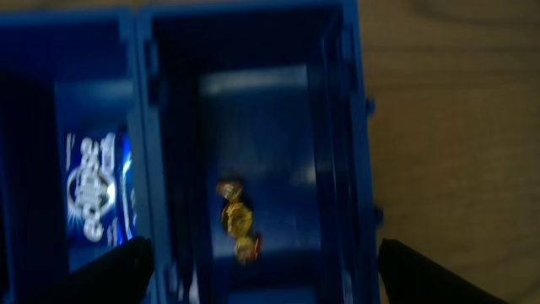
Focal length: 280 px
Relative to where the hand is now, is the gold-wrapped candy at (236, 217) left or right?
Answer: left
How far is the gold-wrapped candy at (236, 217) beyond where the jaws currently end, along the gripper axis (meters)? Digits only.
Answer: 0.073
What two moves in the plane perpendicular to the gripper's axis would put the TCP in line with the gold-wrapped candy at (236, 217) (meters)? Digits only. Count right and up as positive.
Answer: [-0.024, -0.054]
